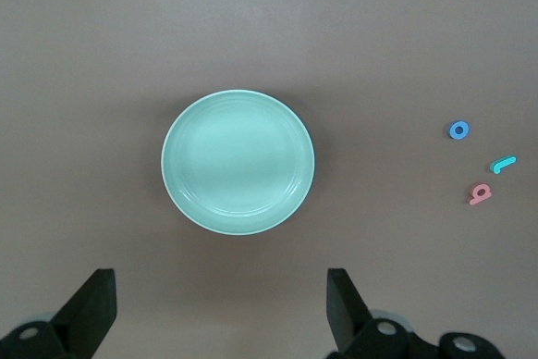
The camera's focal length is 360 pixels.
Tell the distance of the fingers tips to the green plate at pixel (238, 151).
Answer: 31.8 cm.
